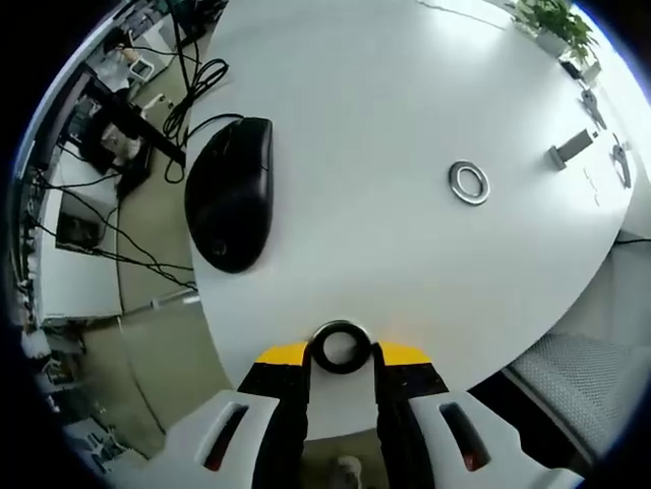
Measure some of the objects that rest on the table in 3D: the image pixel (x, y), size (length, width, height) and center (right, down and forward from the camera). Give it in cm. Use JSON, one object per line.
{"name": "black computer mouse", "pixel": [229, 197], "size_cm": [11.2, 6.5, 2.7], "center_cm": [-6.7, -3.8, 14.0]}

